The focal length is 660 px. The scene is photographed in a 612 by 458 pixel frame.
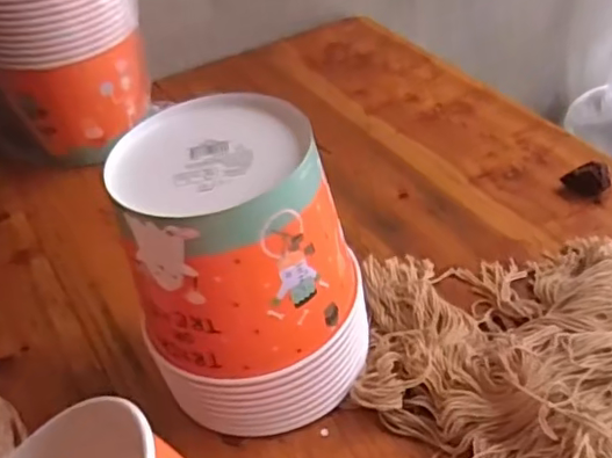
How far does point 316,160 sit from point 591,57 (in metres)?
1.141

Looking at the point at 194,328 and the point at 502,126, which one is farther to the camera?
the point at 502,126

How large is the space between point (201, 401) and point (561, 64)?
1.117 metres

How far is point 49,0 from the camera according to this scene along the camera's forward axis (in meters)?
0.643

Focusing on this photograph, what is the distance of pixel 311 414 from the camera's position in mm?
491

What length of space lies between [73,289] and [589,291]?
0.448 m

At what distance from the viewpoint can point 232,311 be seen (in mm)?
414

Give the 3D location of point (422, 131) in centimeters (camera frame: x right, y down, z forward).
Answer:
(13.2, -11.1, 74.7)

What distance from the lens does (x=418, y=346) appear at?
0.498 metres

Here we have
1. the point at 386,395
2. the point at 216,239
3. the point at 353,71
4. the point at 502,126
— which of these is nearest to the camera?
the point at 216,239

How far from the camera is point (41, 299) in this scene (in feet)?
2.035

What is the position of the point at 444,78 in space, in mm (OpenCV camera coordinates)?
(175, -191, 830)

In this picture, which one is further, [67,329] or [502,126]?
[502,126]

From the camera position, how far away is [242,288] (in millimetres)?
406

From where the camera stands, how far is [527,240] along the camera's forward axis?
1.946 feet

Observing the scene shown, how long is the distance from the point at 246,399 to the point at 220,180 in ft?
0.560

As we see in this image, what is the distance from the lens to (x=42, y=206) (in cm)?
72.4

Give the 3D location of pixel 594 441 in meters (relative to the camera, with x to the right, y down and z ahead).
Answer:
(0.179, 0.132, 0.405)

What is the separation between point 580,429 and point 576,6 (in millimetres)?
1062

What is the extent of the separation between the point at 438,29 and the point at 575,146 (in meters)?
0.478

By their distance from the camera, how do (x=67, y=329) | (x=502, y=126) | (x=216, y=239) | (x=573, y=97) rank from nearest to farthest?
(x=216, y=239)
(x=67, y=329)
(x=502, y=126)
(x=573, y=97)

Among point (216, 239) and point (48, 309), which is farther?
point (48, 309)

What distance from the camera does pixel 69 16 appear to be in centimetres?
66.0
